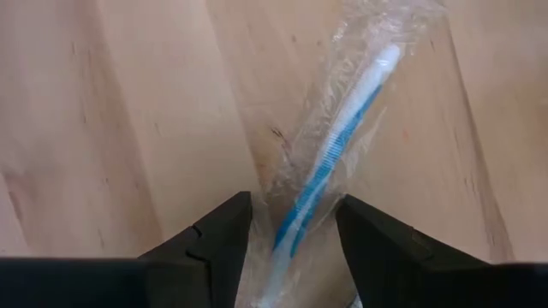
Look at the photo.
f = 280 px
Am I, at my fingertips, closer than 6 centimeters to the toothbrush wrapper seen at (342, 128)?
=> Yes
